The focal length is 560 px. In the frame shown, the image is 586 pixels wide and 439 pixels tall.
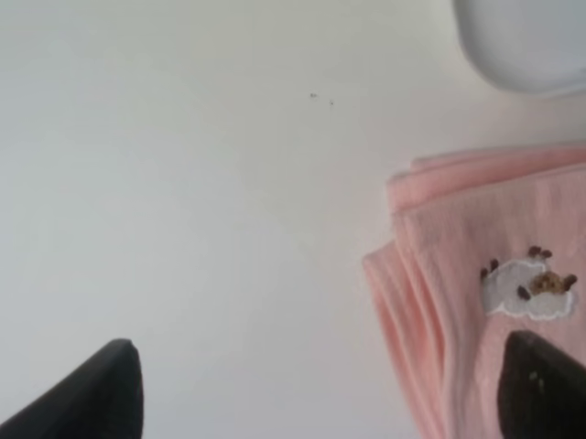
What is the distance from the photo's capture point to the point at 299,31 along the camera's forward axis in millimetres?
246

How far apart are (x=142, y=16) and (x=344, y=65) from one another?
9.3 cm

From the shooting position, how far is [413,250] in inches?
9.79

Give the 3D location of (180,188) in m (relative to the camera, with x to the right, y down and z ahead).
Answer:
(-0.052, -0.013, 0.261)

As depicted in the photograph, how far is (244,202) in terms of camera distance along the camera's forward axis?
0.260 m

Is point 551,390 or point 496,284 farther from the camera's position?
point 496,284

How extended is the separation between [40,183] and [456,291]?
0.199 m

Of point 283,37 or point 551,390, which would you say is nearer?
point 551,390

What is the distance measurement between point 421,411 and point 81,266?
0.578ft

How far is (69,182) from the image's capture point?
0.265m

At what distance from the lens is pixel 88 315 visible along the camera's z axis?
0.274m

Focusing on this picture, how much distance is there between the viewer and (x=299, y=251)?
26.1 cm

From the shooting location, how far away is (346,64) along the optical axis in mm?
246

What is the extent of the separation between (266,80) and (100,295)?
0.429 feet

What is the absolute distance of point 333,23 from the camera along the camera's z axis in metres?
0.244

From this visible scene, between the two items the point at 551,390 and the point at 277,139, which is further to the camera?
the point at 277,139

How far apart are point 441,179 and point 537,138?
4.4cm

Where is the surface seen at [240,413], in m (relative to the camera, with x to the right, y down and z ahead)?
(-0.025, 0.097, 0.275)

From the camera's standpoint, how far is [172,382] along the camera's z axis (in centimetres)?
27.5

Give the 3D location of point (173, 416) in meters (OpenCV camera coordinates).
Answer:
(-0.058, 0.099, 0.278)

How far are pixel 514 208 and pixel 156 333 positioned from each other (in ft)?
0.576
